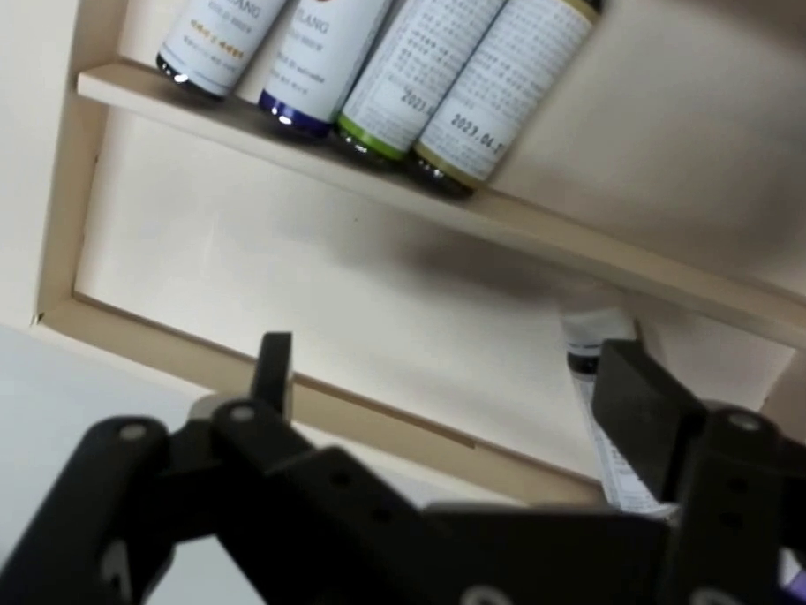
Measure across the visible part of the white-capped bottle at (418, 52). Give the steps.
Physical size ≈ 2.3 cm
Endpoints: (387, 32), (455, 76)
Size in the image = √((455 - 387)² + (76 - 32)²) = 81 px
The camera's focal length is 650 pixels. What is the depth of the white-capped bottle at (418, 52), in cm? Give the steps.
Distance = focal length × physical size / size in the image = 650 × 2.3 / 81 = 18.5 cm
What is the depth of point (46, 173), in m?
0.20
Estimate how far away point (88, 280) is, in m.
0.24
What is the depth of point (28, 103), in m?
0.20
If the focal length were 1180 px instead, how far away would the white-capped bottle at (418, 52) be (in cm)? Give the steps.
Distance = focal length × physical size / size in the image = 1180 × 2.3 / 81 = 33.5 cm
